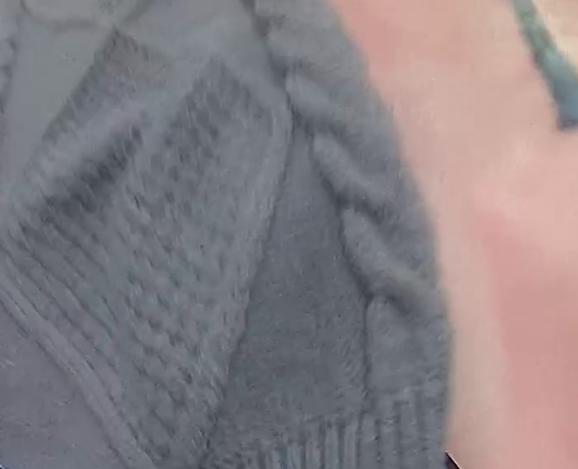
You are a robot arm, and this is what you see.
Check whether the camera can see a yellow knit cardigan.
No
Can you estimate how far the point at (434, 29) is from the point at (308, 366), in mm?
The real-world distance between the point at (308, 366) and the point at (434, 29) is approximately 136 millimetres.
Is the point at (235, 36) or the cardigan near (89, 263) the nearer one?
Between the point at (235, 36) and the cardigan near (89, 263), the lens is nearest to the cardigan near (89, 263).
